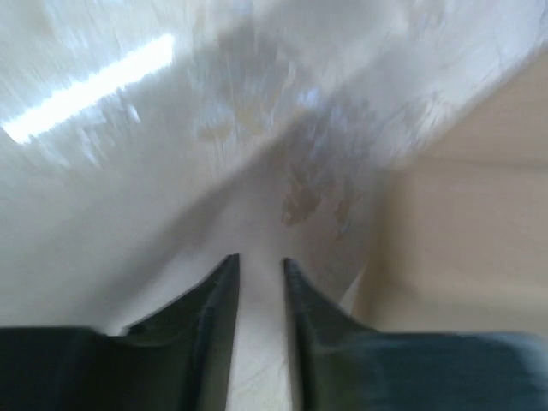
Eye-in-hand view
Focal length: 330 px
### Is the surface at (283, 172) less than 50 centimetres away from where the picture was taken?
Yes.

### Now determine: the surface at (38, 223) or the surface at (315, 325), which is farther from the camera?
The surface at (38, 223).

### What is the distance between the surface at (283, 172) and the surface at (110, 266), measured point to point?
12.0 centimetres.

